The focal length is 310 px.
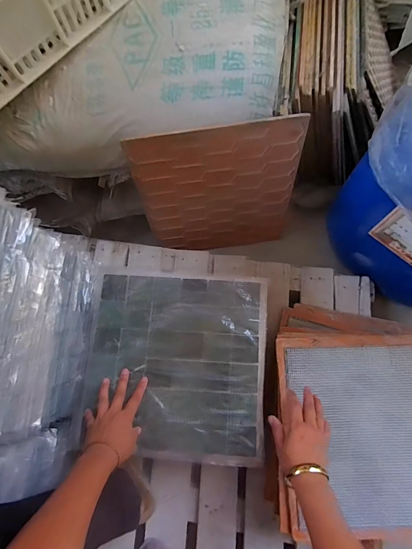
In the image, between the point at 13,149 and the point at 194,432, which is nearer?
the point at 194,432

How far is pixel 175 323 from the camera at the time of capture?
617 millimetres

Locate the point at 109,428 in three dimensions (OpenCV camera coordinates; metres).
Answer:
(-0.148, 0.238, 0.483)

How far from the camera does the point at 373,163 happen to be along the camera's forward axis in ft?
1.751

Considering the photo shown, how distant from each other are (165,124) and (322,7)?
0.497 meters

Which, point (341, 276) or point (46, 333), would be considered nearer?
point (46, 333)

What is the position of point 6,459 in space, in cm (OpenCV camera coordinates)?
(-30.2, 28.3, 48.1)

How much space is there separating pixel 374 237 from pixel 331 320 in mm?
218

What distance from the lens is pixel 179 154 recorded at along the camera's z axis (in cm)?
60.6

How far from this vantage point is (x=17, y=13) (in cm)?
46.7

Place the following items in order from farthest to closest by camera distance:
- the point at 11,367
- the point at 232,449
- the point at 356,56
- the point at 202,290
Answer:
the point at 356,56
the point at 202,290
the point at 232,449
the point at 11,367

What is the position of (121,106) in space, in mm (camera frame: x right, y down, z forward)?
(-153, -305, 581)

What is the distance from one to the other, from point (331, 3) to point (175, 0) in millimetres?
402

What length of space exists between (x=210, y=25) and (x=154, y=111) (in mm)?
171

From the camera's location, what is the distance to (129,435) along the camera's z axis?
1.642ft

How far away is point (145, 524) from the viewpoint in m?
0.658

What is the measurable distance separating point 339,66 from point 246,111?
0.892 ft

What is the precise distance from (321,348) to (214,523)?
0.436 meters

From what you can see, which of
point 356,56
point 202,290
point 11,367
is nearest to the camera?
point 11,367

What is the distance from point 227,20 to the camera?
1.811ft

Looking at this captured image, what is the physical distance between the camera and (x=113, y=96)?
22.67 inches

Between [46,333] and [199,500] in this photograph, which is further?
[199,500]

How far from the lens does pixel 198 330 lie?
612 mm
